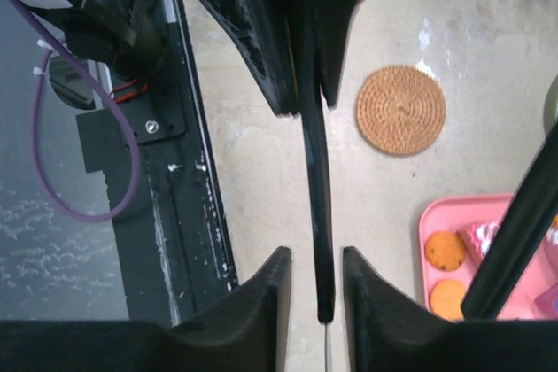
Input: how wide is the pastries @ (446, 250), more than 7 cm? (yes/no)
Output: No
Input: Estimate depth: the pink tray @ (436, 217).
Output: From the viewpoint of this photo, the pink tray @ (436, 217) is 41.1 cm away.
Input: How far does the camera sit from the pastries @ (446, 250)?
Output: The distance between the camera and the pastries @ (446, 250) comes out to 40.2 cm.
